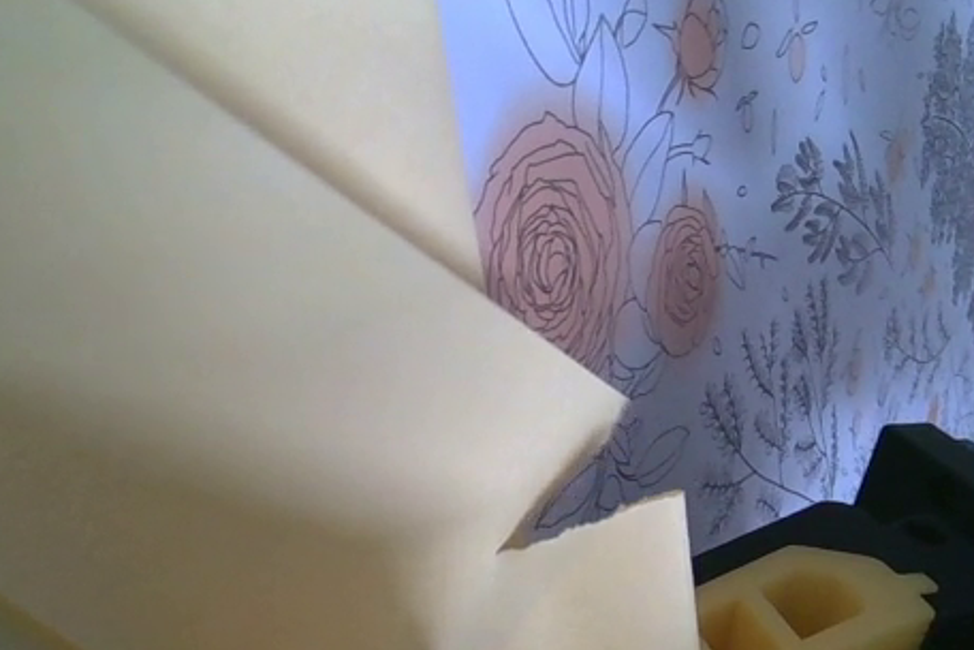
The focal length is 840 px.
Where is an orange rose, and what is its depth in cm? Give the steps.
Location: (680, 291)
Edge pixels: (676, 356), (691, 207)
Apparent size = sqrt((691 - 676)**2 + (356 - 207)**2) = 150 px
True size ~ 2.6 cm
Distance from the camera = focal length * true size / apparent size = 840 * 2.6 / 150 = 14.6 cm
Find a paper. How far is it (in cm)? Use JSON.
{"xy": [58, 330], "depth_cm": 6.1}
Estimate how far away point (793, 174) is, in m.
0.178
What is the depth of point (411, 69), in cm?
8.8
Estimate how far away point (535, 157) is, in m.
0.107
